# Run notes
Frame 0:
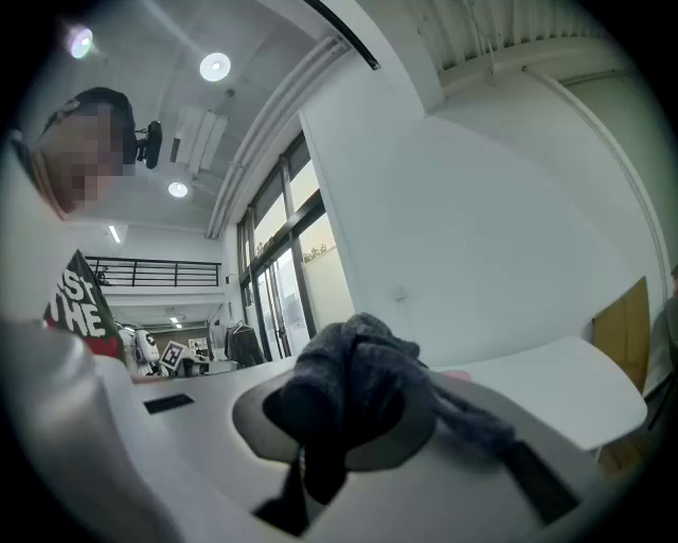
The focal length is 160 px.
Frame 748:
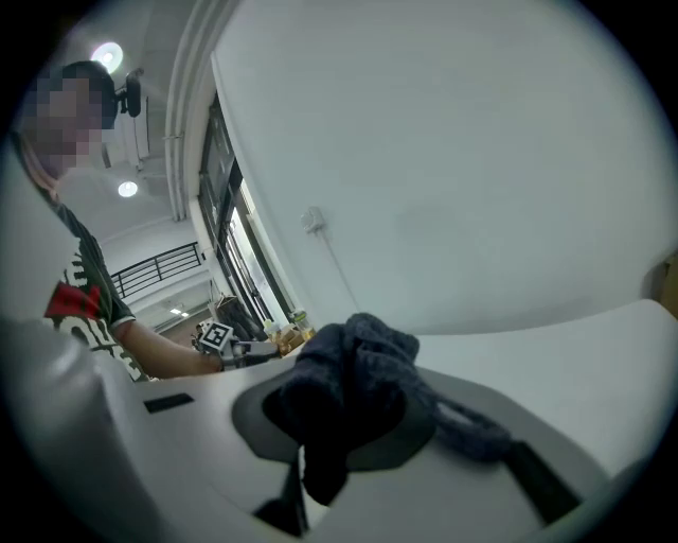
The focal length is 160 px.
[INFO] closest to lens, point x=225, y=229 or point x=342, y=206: Point x=342, y=206.
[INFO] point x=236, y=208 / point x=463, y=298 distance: 7 feet.
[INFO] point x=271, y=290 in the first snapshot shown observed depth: 9 feet.
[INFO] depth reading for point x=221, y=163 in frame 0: 10 feet.
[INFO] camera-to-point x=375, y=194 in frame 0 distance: 4 feet.
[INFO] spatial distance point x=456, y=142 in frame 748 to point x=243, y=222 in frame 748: 7 feet.
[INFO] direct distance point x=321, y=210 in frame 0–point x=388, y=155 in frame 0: 4 feet.
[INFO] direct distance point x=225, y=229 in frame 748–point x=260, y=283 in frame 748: 4 feet.
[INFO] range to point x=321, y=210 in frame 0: 7 feet.
